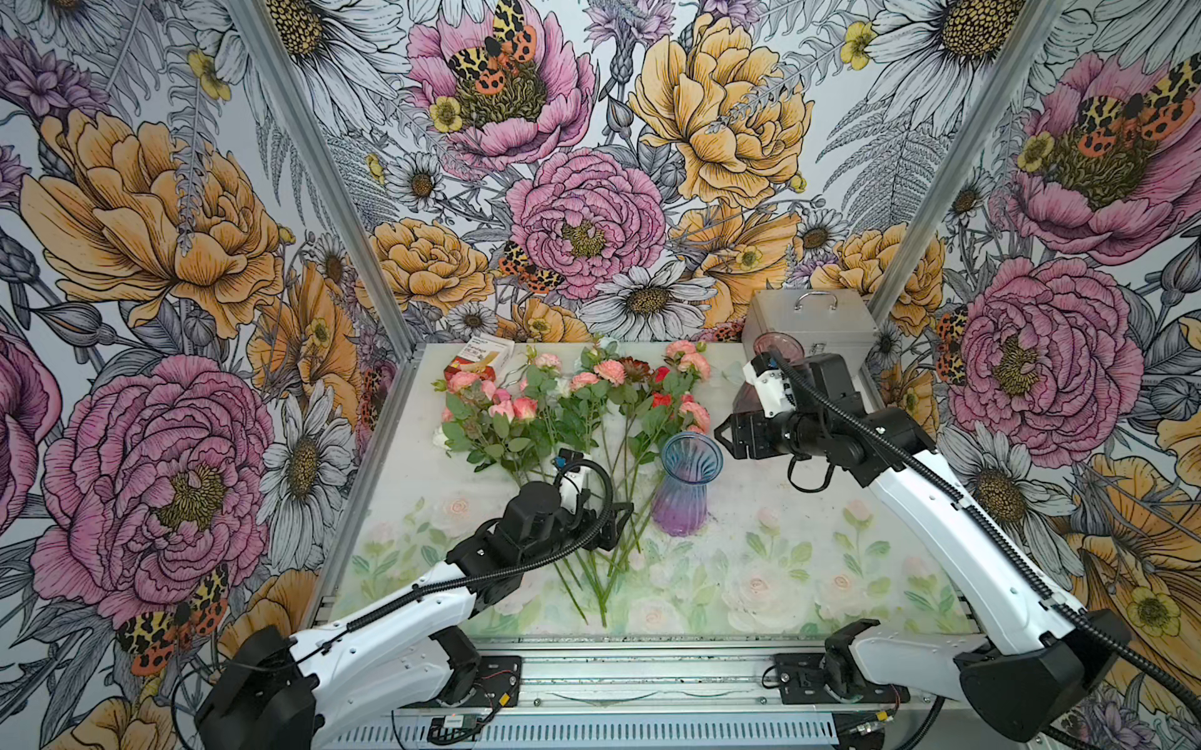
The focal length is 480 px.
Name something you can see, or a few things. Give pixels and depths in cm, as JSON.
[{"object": "red white small box", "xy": [485, 354], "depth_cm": 116.5}]
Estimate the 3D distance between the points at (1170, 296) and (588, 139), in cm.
86.3
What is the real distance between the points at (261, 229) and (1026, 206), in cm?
123.5
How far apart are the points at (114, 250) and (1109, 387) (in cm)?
125.1
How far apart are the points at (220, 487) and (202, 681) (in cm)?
26.2
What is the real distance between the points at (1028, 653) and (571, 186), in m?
0.942
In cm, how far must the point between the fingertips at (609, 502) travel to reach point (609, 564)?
15.2
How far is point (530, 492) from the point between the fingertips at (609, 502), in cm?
21.2
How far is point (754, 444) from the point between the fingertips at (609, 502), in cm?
27.7
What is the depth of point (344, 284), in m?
1.001
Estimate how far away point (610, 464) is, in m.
0.996
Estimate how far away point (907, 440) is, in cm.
49.2
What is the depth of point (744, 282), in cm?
113.5
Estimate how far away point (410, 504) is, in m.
0.964
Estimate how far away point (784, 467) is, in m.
1.016
